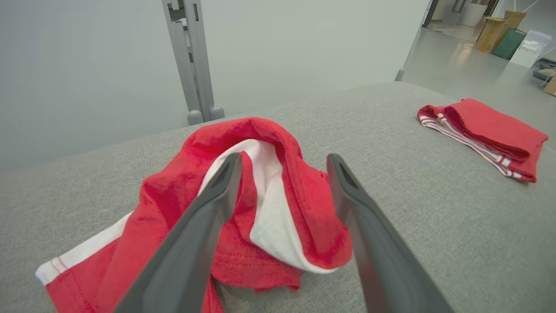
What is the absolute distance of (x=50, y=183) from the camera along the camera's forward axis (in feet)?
0.76

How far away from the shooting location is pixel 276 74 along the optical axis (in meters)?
0.68

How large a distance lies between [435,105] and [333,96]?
0.22 meters

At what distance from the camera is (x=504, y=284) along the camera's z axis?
177 millimetres

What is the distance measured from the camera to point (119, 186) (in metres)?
0.23

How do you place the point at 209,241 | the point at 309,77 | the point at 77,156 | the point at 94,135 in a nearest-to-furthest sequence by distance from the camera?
1. the point at 209,241
2. the point at 77,156
3. the point at 94,135
4. the point at 309,77

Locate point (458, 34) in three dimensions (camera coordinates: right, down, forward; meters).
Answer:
(2.874, -1.839, 3.232)

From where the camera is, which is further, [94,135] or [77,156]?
[94,135]

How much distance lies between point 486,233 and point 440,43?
11.008 ft

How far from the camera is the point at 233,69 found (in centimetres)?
59.8

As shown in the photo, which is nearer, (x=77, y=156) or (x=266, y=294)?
(x=266, y=294)

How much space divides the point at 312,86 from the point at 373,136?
51.7cm

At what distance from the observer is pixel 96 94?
462mm

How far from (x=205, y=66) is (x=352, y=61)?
1.850 feet

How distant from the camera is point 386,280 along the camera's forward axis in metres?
0.05

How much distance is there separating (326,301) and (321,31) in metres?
0.72

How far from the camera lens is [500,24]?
2.25m

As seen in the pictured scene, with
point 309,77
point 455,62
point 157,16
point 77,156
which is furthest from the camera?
point 455,62

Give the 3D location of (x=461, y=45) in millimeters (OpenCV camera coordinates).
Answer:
(2376, -1356, 2625)

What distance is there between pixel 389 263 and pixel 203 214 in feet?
0.19

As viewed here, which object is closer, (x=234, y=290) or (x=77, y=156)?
(x=234, y=290)

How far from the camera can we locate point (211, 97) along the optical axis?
2.007 feet

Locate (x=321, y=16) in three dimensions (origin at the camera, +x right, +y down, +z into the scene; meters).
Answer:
(0.134, -0.412, 0.643)
